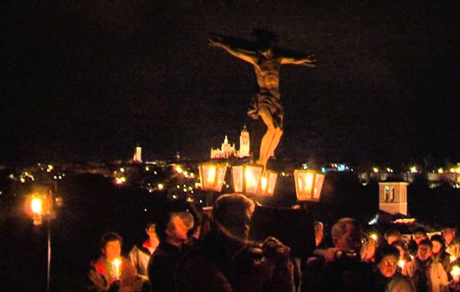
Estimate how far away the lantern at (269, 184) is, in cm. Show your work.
Endpoints: (270, 170), (266, 196)
Real span ≈ 33.7 cm
Apparent span = √((270 - 266)² + (196 - 170)²) = 26 px
Focal length ≈ 660 px
Depth = focal length · real span / apparent span = 660 · 33.7 / 26 = 855.5 cm
